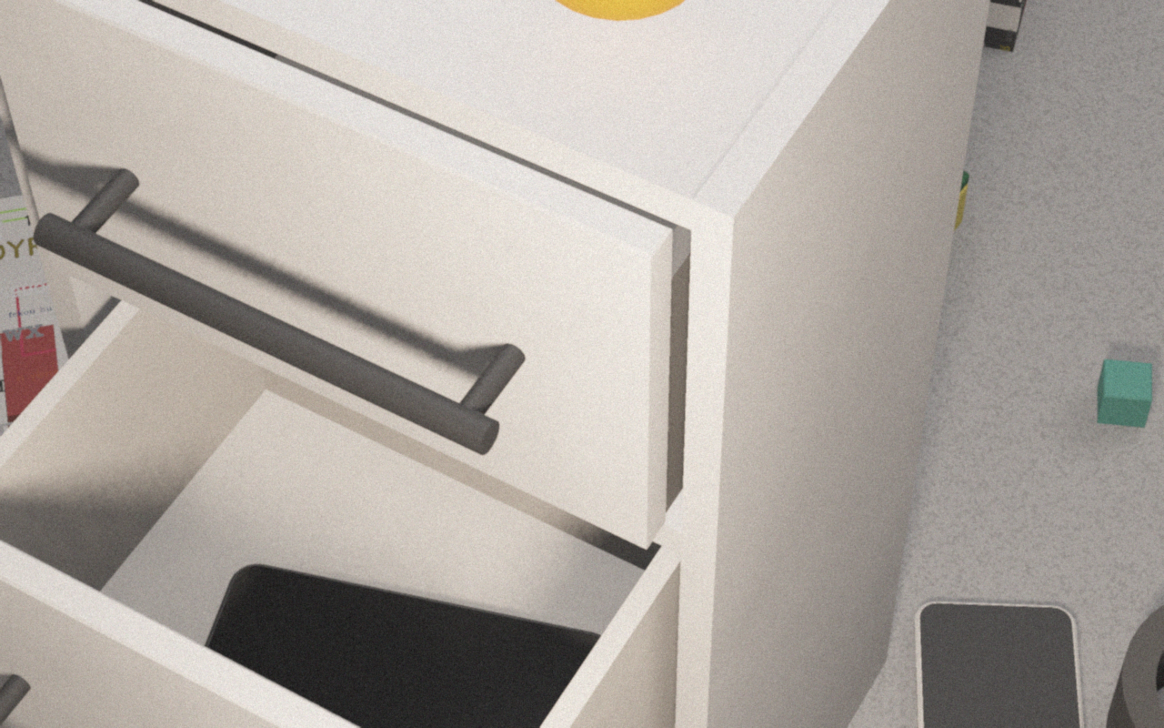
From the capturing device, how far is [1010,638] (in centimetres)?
114.1

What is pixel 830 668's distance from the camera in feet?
3.395

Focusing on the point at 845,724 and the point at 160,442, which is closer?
the point at 160,442

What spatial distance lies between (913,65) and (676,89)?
0.342ft

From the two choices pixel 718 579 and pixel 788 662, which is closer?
pixel 718 579

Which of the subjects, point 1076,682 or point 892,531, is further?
point 1076,682

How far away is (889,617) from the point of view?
1.108 m

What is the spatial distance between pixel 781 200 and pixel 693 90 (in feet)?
0.127

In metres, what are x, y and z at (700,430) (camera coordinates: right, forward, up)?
(0.035, 0.749, -0.020)

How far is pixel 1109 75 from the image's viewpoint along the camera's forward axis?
136.5 cm

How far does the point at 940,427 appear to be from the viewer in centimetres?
122.3

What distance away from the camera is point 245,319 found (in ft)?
2.467

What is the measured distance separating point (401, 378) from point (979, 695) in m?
0.469

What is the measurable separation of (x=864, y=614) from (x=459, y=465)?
0.616 feet

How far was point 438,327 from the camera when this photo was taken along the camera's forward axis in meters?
0.761

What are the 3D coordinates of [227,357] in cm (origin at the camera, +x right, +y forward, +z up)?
(-13.7, 98.5, 0.3)

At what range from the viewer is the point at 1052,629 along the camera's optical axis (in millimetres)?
1144
